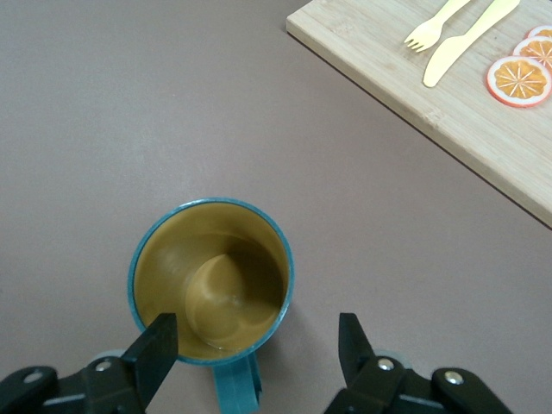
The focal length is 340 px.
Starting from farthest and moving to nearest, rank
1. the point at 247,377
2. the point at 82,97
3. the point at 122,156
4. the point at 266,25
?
the point at 266,25, the point at 82,97, the point at 122,156, the point at 247,377

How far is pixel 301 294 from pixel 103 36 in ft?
1.129

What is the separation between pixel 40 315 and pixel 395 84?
0.359 m

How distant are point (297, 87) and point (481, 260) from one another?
23.0 centimetres

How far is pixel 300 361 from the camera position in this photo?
238 mm

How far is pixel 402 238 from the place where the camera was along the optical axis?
10.88 inches

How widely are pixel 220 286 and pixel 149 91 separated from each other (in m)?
0.213

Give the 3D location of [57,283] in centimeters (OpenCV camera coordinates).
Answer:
(-17.0, 5.6, 25.5)

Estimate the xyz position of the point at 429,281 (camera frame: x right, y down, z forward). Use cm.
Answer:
(11.9, 5.6, 26.2)

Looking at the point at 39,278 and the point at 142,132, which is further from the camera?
the point at 142,132

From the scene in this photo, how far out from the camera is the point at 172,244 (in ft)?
0.627

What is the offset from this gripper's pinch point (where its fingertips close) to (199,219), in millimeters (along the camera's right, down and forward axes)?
(-34, -57, 23)

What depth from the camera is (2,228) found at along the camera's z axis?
0.891 feet

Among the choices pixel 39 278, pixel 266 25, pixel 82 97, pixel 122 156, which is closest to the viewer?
pixel 39 278

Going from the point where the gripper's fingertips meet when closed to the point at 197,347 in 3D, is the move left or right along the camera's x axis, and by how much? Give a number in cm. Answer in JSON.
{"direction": "left", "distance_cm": 3.6}

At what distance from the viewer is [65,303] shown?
0.249 meters

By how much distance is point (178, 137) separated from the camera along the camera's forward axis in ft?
1.019

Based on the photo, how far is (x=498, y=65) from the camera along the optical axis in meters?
0.326

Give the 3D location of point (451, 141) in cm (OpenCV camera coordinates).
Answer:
(15.6, -6.3, 30.0)

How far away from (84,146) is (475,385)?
1.093 feet

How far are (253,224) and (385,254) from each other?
0.432ft

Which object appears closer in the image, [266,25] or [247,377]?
[247,377]

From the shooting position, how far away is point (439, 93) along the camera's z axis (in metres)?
0.317

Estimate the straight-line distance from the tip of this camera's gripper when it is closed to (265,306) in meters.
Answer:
0.076

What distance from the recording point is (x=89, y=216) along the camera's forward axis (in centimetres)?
27.8

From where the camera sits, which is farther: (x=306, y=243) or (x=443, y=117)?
(x=443, y=117)

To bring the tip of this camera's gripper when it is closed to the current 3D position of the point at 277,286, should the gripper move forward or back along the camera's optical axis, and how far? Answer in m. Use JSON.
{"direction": "forward", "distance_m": 0.079}
